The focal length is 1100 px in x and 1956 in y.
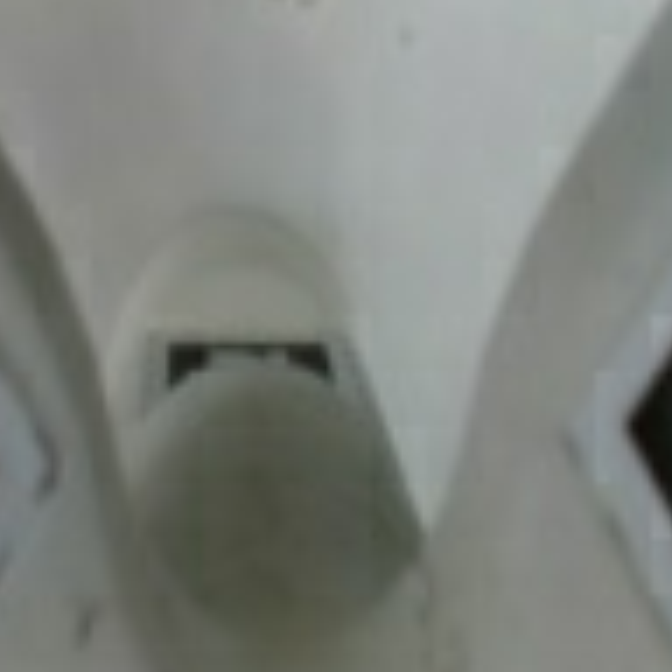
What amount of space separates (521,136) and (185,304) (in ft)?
0.182

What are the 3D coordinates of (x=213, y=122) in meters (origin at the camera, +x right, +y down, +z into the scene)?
(-0.019, -0.018, 0.170)

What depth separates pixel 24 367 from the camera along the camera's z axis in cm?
5.9

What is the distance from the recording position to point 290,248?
0.558 feet

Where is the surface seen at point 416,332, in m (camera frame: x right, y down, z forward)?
(0.013, 0.000, 0.178)

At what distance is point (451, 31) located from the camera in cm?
17.2

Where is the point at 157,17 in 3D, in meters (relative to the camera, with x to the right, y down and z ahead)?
(-0.027, -0.027, 0.166)

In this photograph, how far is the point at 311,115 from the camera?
0.562ft

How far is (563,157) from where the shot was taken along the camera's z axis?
6.97 inches

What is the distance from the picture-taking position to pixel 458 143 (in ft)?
0.573

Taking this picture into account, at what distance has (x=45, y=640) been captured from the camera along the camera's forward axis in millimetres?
62

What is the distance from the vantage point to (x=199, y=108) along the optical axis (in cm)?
16.9

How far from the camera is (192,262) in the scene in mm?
165
